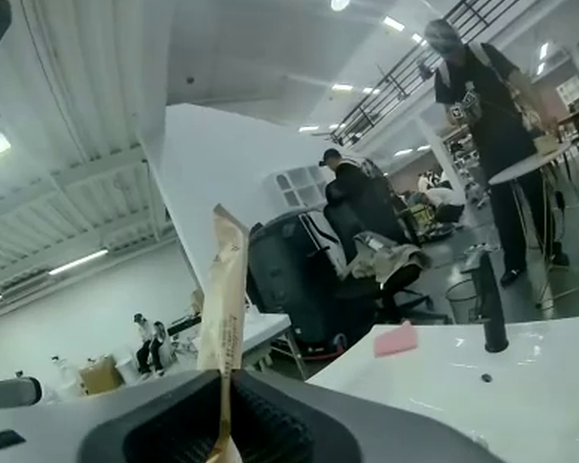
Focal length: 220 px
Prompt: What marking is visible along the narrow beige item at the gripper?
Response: A line of small printed characters

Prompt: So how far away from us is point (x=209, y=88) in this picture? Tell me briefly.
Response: 5.65 m from the camera.

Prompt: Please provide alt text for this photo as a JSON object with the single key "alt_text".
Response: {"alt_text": "A tilted view from a gripper holding a narrow beige item, with a white table and several people in a large indoor workspace."}

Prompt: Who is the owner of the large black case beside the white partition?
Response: The photo does not show who owns it.

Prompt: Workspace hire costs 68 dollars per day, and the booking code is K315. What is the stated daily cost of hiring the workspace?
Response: 68 dollars

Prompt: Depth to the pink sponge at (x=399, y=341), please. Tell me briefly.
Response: Around 0.54 m.

